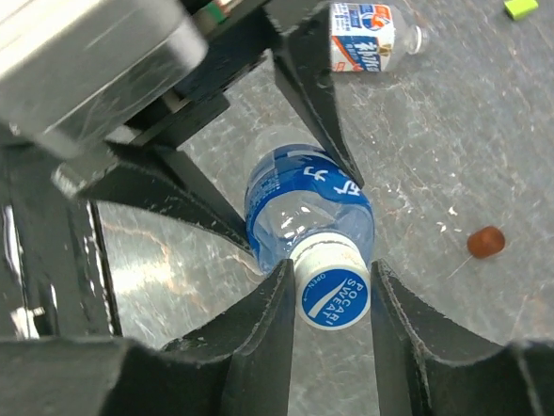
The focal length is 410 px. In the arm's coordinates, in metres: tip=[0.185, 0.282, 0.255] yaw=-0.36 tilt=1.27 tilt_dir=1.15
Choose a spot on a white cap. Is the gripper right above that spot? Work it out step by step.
White cap: at (332, 274)
Where the gripper would land: (333, 267)
Gap right in the image ≈ -0.002 m
Gap up in the image ≈ -0.005 m
Image right, in the arm's axes = (cos(yaw), sin(yaw)) = (cos(-0.36), sin(-0.36)) = (0.936, -0.352)
Image up, in the arm's axes = (-sin(yaw), cos(yaw)) = (0.352, 0.936)
Move = gap right * image right + gap up * image up = -0.002 * (0.936, -0.352) + (-0.005) * (0.352, 0.936) = (-0.004, -0.004) m
Goal = tip + move = (0.185, 0.282) + (-0.004, -0.004) = (0.181, 0.278) m
Distance to move = sqrt((-0.004)^2 + (-0.004)^2) = 0.006 m
Lined up (within 0.02 m)? 0.006 < 0.02, so yes
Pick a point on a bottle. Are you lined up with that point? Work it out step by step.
Bottle: at (318, 217)
Where the gripper would land: (333, 267)
Gap right in the image ≈ -0.003 m
Gap up in the image ≈ 0.028 m
Image right, in the arm's axes = (cos(yaw), sin(yaw)) = (cos(-0.36), sin(-0.36)) = (0.936, -0.352)
Image up, in the arm's axes = (-sin(yaw), cos(yaw)) = (0.352, 0.936)
Move = gap right * image right + gap up * image up = -0.003 * (0.936, -0.352) + 0.028 * (0.352, 0.936) = (0.007, 0.027) m
Goal = tip + move = (0.185, 0.282) + (0.007, 0.027) = (0.192, 0.309) m
Distance to move = sqrt(0.007^2 + 0.027^2) = 0.028 m
Lined up (within 0.02 m)? 0.028 >= 0.02, so no
